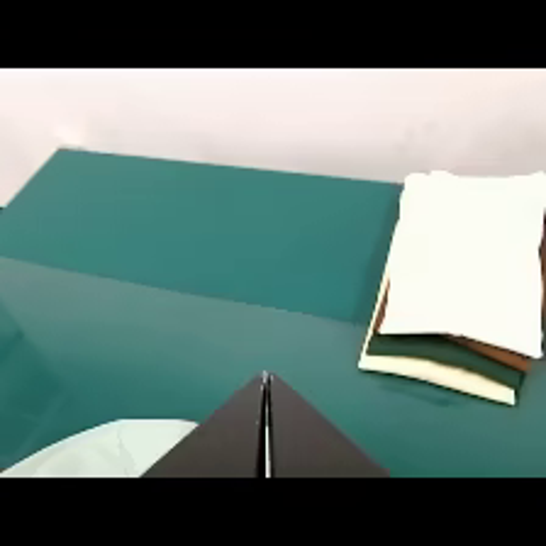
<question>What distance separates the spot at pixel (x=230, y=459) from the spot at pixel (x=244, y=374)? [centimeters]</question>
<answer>Close to 53.2 centimeters.</answer>
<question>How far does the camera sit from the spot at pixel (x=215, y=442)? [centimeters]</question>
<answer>It's about 11.8 centimeters away.</answer>
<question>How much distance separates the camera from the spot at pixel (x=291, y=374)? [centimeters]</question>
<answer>63.2 centimeters or so.</answer>
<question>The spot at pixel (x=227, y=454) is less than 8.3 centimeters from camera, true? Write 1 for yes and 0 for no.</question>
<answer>0</answer>
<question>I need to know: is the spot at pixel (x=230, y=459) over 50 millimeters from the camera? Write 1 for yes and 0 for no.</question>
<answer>1</answer>
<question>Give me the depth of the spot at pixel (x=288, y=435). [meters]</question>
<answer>The depth is 0.123 meters.</answer>
